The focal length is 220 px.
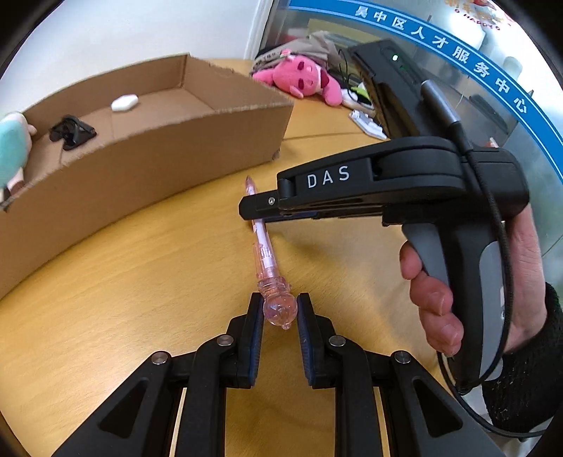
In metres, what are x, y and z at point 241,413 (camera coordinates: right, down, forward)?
(-0.023, 0.106, 0.102)

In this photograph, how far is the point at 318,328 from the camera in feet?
0.289

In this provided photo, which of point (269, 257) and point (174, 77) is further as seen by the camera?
point (174, 77)

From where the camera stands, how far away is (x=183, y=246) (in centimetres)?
15.9

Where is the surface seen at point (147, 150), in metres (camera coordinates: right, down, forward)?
(-0.090, -0.064, 0.120)

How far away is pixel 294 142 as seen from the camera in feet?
0.965

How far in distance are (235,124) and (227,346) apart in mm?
161

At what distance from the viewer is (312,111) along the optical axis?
0.407 meters

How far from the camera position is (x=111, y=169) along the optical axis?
108 mm

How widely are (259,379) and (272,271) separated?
0.072 m

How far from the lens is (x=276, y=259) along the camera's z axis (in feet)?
0.569

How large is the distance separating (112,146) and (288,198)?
115 mm

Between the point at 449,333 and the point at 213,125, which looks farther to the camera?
the point at 213,125

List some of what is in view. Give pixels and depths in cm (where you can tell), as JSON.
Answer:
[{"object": "pink plush", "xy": [298, 77], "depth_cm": 39.5}, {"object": "long pink transparent pen", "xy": [263, 246]}, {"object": "open cardboard box", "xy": [176, 148], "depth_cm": 13.7}]

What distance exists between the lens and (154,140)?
0.117 meters

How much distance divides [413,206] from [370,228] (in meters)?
0.150

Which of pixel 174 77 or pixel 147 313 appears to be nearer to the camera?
pixel 147 313

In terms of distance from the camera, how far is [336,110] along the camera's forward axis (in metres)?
0.461
